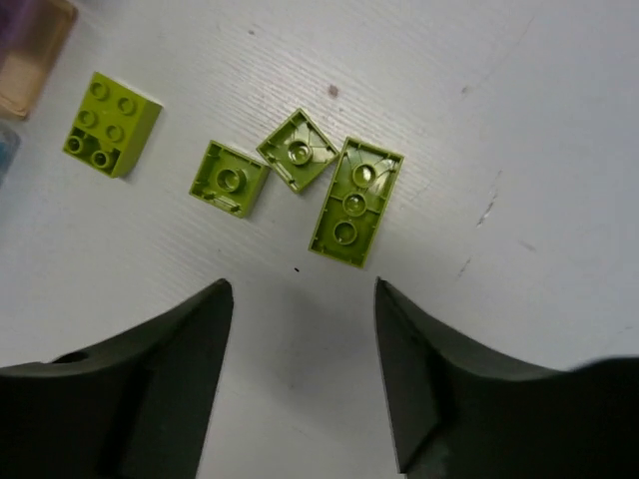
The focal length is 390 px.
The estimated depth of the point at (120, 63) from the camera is 222 mm.
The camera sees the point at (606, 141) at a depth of 217 mm.
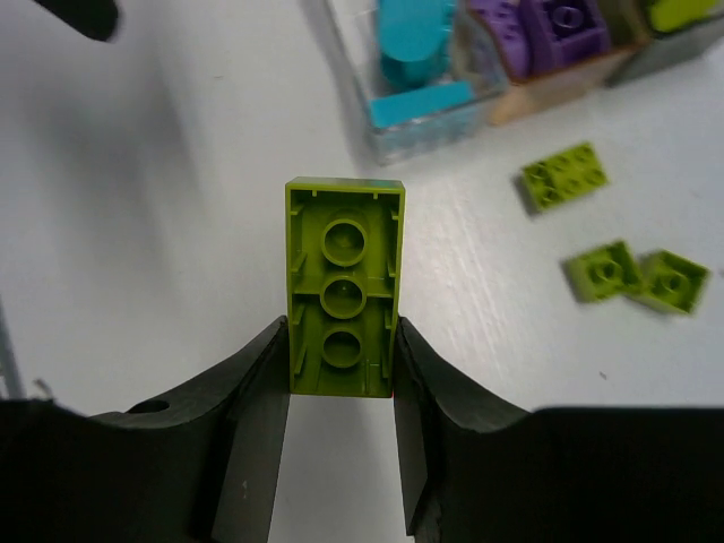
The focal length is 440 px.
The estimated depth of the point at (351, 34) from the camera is 319 mm.
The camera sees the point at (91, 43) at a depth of 331 mm.
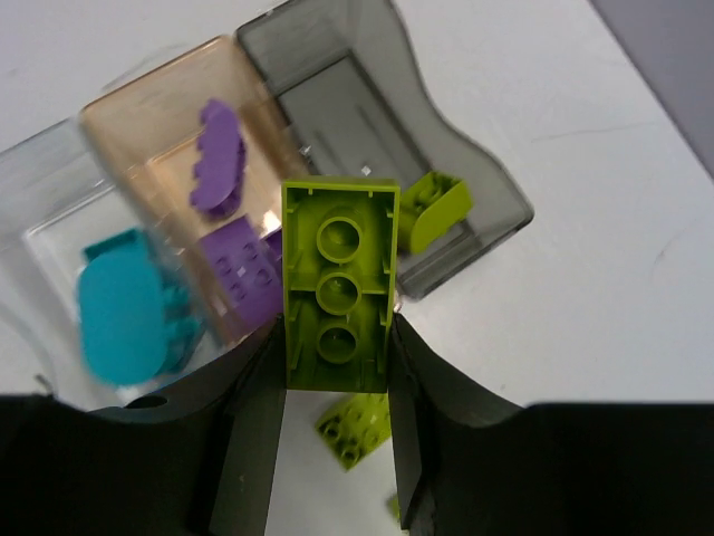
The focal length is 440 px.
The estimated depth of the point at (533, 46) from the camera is 301 mm.
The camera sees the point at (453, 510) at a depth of 60 mm.
